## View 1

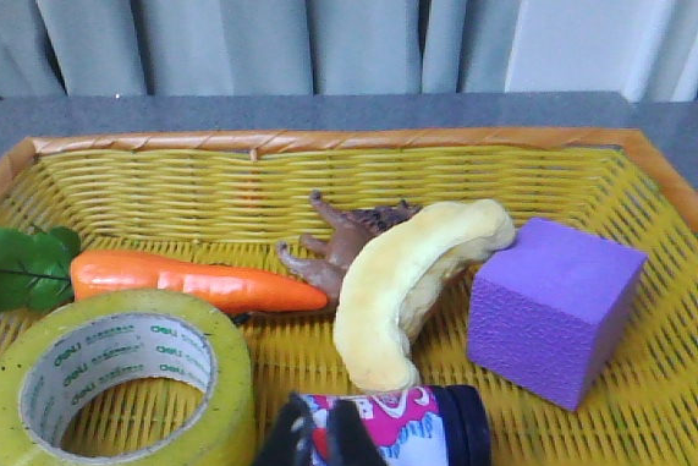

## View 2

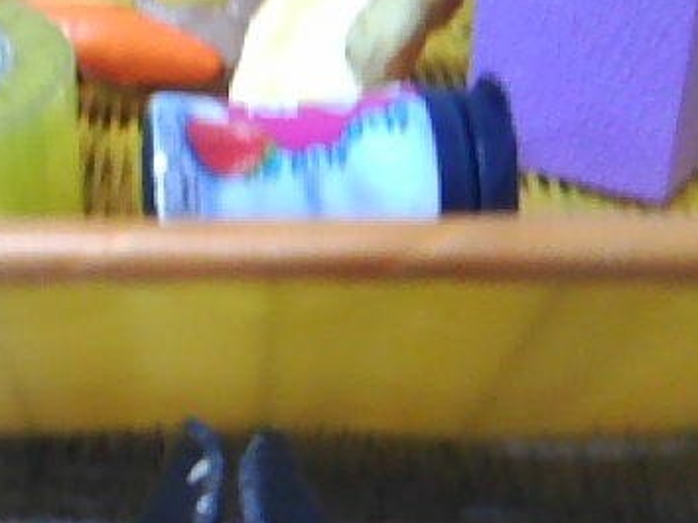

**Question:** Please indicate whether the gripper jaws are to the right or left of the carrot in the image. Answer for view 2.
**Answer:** Right.

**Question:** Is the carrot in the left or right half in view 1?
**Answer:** Left.

